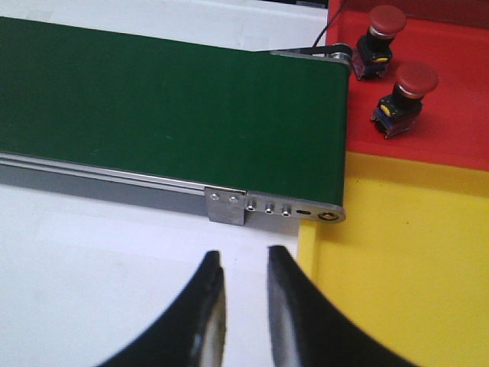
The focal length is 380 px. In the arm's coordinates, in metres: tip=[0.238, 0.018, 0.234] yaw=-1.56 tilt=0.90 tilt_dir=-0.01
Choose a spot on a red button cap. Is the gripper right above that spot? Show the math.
Red button cap: at (387, 19)
Going straight down, the gripper lands at: (245, 355)
Error right in the image ≈ 0.150 m
Error up in the image ≈ 0.299 m
Image right, in the arm's axes = (cos(yaw), sin(yaw)) = (cos(-1.56), sin(-1.56)) = (0.011, -1.000)
Image up, in the arm's axes = (-sin(yaw), cos(yaw)) = (1.000, 0.011)
Move = error right · image right + error up · image up = 0.150 · (0.011, -1.000) + 0.299 · (1.000, 0.011) = (0.301, -0.147) m
New position = tip + move = (0.238, 0.018) + (0.301, -0.147) = (0.539, -0.129) m
Length of the move = √(0.301² + (-0.147)²) = 0.335 m
Lined up (within 0.02 m)? 0.335 ≥ 0.02, so no
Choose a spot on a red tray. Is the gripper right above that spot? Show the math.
Red tray: at (448, 134)
Going straight down, the gripper lands at: (245, 355)
Error right in the image ≈ 0.225 m
Error up in the image ≈ 0.213 m
Image right, in the arm's axes = (cos(yaw), sin(yaw)) = (cos(-1.56), sin(-1.56)) = (0.011, -1.000)
Image up, in the arm's axes = (-sin(yaw), cos(yaw)) = (1.000, 0.011)
Move = error right · image right + error up · image up = 0.225 · (0.011, -1.000) + 0.213 · (1.000, 0.011) = (0.215, -0.223) m
New position = tip + move = (0.238, 0.018) + (0.215, -0.223) = (0.453, -0.205) m
Length of the move = √(0.215² + (-0.223)²) = 0.310 m
Lined up (within 0.02 m)? 0.310 ≥ 0.02, so no
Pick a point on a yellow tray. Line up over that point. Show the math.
Yellow tray: at (403, 267)
Going straight down, the gripper lands at: (245, 355)
Error right in the image ≈ 0.143 m
Error up in the image ≈ 0.068 m
Image right, in the arm's axes = (cos(yaw), sin(yaw)) = (cos(-1.56), sin(-1.56)) = (0.011, -1.000)
Image up, in the arm's axes = (-sin(yaw), cos(yaw)) = (1.000, 0.011)
Move = error right · image right + error up · image up = 0.143 · (0.011, -1.000) + 0.068 · (1.000, 0.011) = (0.070, -0.142) m
New position = tip + move = (0.238, 0.018) + (0.070, -0.142) = (0.308, -0.124) m
Length of the move = √(0.070² + (-0.142)²) = 0.158 m
Lined up before moving (within 0.02 m)? 0.158 ≥ 0.02, so no
